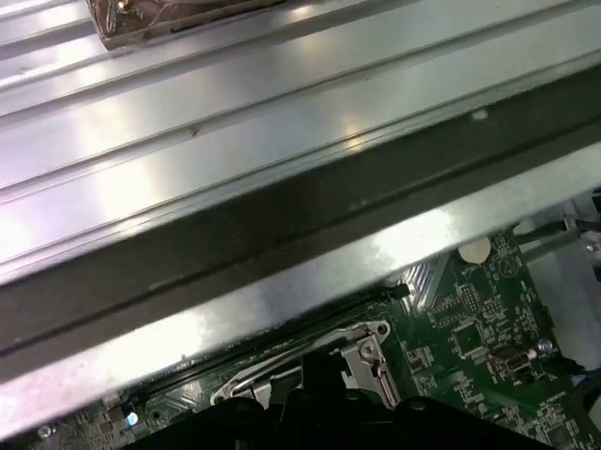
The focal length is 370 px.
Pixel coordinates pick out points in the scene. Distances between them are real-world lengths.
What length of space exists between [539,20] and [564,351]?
22.2 cm

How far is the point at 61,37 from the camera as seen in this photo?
0.215 metres

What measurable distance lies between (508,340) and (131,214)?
0.746 feet

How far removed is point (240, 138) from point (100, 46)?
0.325 feet

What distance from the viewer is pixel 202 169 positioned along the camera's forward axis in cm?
21.5

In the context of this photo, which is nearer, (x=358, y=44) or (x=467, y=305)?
(x=467, y=305)

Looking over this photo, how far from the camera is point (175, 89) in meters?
0.223

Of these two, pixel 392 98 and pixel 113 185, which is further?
pixel 392 98

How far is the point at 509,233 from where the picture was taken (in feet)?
0.716

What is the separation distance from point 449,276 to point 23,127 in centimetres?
25.7

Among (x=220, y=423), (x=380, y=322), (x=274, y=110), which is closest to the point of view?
(x=220, y=423)

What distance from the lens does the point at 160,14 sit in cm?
21.5

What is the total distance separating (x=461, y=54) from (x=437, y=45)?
0.056 ft

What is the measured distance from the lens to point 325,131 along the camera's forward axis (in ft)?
0.735

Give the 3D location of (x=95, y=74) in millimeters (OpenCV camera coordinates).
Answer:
(-119, -91, 217)

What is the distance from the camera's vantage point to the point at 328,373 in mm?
134

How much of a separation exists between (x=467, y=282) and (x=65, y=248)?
226 mm

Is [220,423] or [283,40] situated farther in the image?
[283,40]

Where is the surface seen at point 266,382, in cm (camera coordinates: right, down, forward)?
(-1.7, 8.0, 19.2)

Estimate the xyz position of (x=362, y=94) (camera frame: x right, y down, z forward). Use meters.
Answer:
(0.039, -0.084, 0.230)

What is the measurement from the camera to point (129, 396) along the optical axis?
0.178 meters

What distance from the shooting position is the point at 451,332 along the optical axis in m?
0.210

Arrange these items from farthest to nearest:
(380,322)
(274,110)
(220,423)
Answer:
1. (274,110)
2. (380,322)
3. (220,423)
